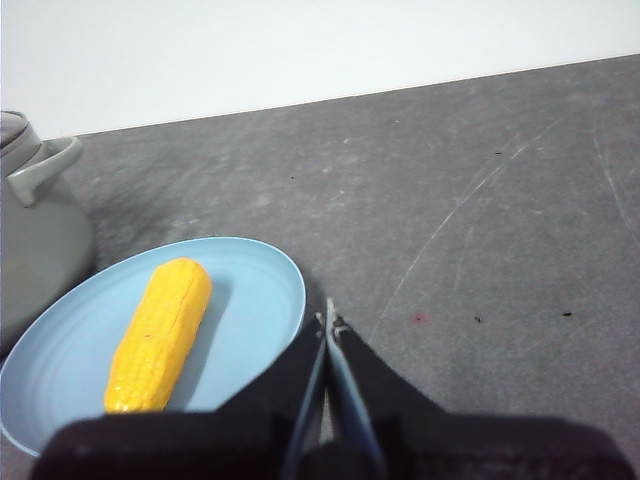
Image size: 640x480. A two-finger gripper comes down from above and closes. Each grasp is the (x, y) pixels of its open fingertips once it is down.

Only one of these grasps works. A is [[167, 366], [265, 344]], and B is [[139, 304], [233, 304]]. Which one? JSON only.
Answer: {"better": "B", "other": "finger_hits_object"}

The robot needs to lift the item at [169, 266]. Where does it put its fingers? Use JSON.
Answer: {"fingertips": [[101, 397], [216, 339]]}

